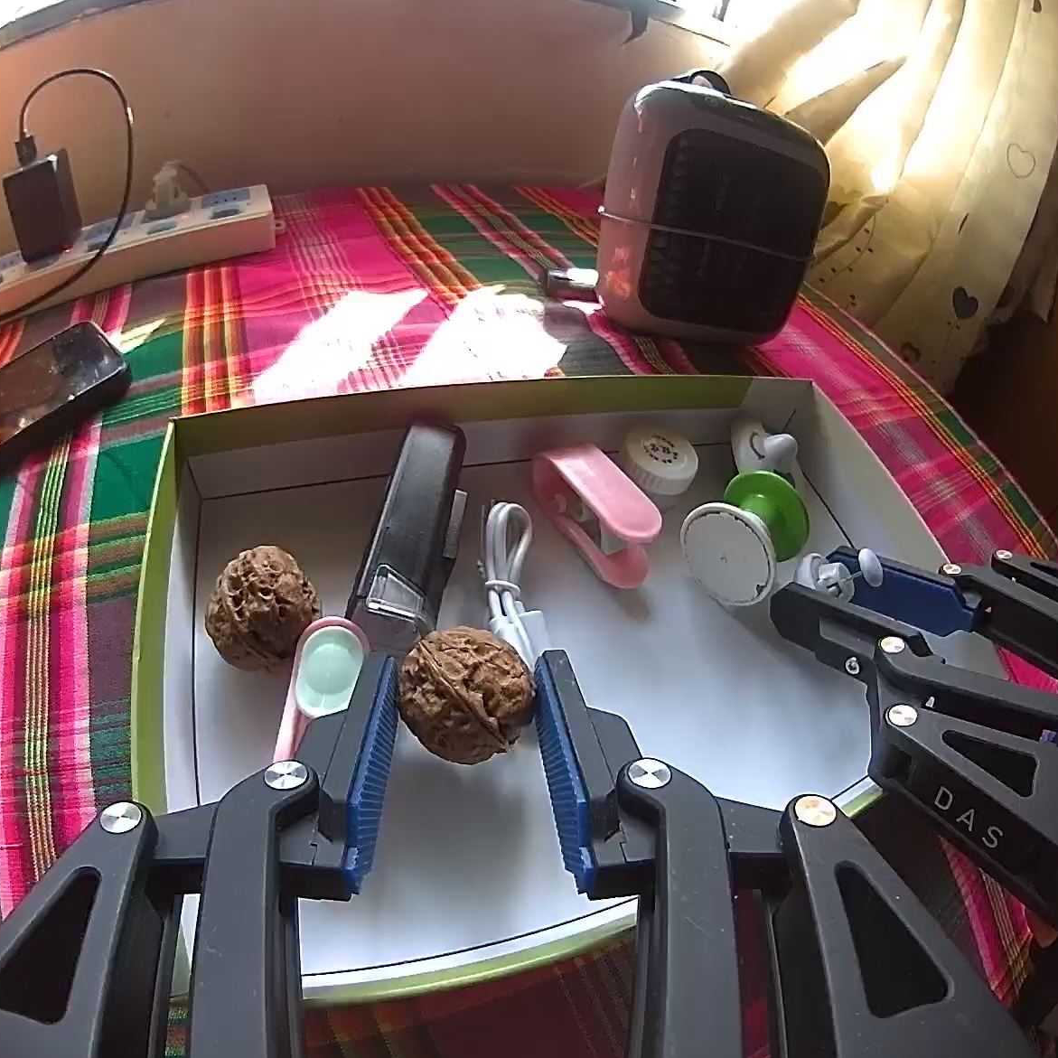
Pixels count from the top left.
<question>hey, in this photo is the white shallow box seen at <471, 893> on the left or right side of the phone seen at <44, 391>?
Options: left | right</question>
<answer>right</answer>
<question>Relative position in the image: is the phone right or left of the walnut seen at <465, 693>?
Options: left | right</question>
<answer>left</answer>
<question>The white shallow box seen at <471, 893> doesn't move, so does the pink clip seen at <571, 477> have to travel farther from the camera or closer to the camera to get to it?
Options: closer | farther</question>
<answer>closer</answer>
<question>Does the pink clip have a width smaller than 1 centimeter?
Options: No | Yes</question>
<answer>No</answer>
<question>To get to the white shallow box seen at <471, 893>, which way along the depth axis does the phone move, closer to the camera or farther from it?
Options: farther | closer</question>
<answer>closer</answer>
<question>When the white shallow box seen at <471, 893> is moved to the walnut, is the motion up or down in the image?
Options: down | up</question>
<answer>up</answer>
